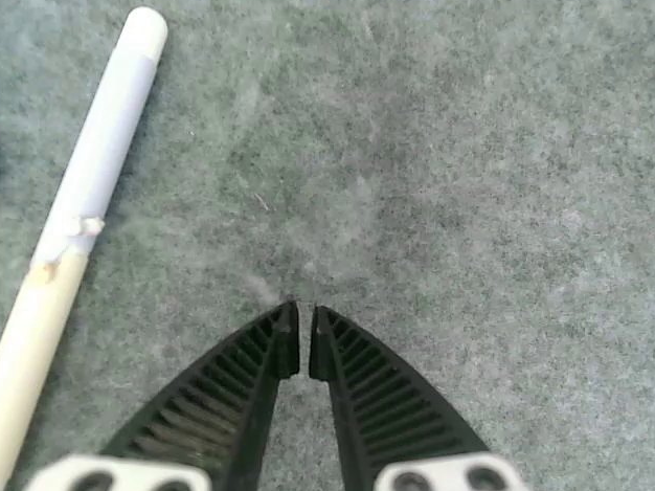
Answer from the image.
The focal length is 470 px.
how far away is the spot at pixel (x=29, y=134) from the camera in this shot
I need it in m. About 0.132 m
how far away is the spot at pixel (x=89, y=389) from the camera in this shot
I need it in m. About 0.128 m
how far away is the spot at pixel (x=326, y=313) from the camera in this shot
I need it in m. About 0.129 m
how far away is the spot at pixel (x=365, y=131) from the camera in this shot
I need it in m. About 0.158 m
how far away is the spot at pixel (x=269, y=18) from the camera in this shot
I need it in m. About 0.153 m
